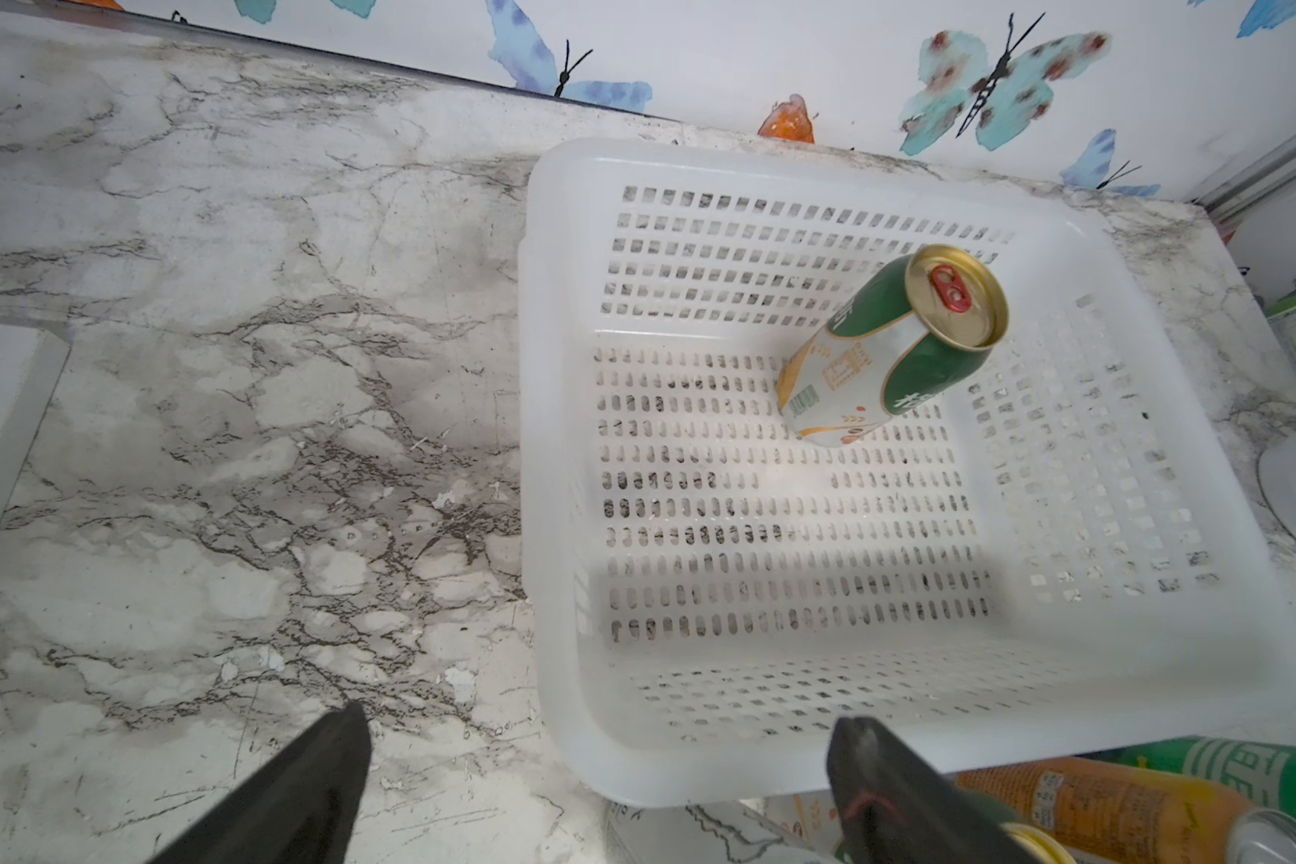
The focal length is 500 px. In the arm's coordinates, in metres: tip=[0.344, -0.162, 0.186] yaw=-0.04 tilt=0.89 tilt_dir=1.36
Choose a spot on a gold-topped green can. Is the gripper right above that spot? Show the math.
Gold-topped green can: at (914, 332)
Going straight down, the gripper lands at: (553, 717)
Offset right in the image ≈ 0.158 m
Offset up in the image ≈ 0.146 m
Image right, in the arm's axes = (cos(yaw), sin(yaw)) = (cos(-0.04), sin(-0.04)) = (0.999, -0.040)
Image up, in the arm's axes = (-sin(yaw), cos(yaw)) = (0.040, 0.999)
Move = offset right × image right + offset up × image up = 0.158 × (0.999, -0.040) + 0.146 × (0.040, 0.999) = (0.164, 0.140) m
Target = tip + move = (0.344, -0.162) + (0.164, 0.140) = (0.508, -0.022) m
Distance to move = √(0.164² + 0.140²) = 0.216 m
Lined up (within 0.02 m)? 0.216 ≥ 0.02, so no
